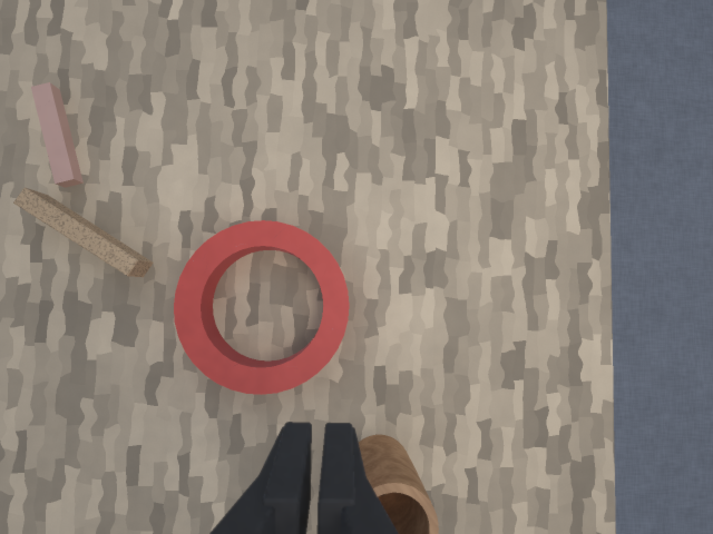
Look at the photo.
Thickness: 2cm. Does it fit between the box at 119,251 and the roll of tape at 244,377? Yep.
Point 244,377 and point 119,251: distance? 11cm.
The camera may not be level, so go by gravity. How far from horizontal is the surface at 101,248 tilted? 0°.
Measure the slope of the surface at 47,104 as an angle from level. 0°.
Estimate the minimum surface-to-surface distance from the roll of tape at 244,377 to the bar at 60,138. 10cm.
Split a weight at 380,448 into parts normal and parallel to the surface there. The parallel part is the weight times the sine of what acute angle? 89°.
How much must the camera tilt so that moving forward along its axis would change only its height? 5°.
